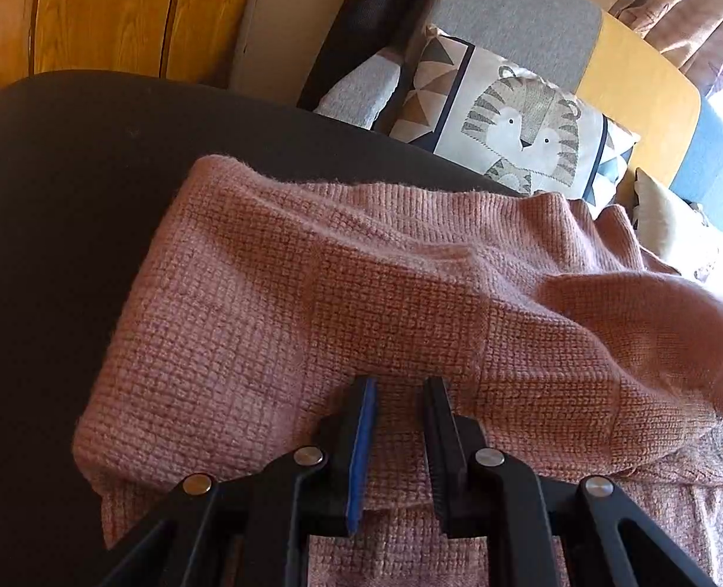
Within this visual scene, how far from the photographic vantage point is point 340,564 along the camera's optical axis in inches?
3.48

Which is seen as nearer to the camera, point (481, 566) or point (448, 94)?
point (481, 566)

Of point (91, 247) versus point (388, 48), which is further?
point (388, 48)

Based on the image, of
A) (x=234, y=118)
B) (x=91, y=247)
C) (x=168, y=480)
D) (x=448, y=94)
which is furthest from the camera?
(x=448, y=94)

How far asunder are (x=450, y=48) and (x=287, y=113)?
1.538 feet

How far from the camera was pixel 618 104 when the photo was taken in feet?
1.992

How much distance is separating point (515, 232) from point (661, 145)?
817 millimetres

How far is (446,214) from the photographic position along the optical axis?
0.216 meters

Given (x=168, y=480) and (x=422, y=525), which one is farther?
(x=422, y=525)

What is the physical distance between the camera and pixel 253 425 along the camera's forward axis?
96mm

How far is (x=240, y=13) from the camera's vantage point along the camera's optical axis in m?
0.787

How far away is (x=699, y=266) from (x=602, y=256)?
732 mm

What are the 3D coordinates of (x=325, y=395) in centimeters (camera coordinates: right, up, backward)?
(-1.2, -3.3, -11.4)

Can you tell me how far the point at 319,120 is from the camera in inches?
11.50

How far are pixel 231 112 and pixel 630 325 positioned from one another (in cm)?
32.3

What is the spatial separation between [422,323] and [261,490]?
84 millimetres

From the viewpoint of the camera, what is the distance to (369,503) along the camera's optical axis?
0.326 feet

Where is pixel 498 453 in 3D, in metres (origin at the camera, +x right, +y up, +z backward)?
(0.031, -0.037, -0.075)

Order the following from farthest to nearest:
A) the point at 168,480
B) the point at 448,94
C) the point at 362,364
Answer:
the point at 448,94 > the point at 362,364 > the point at 168,480

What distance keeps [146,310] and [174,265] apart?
0.065 ft

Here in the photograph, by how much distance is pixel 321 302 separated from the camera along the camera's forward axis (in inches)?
5.12

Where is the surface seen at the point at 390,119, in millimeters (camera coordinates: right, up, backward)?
(54, 358, -693)

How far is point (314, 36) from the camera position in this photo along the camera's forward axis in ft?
2.739
